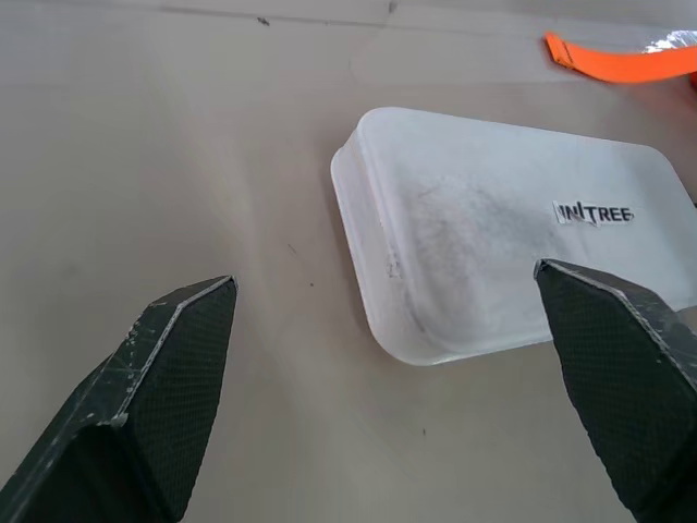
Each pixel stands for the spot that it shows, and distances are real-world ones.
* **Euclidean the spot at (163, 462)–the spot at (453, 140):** 0.138 m.
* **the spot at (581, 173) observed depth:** 0.183 m.
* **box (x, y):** (490, 251)
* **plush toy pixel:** No plush toy in view.
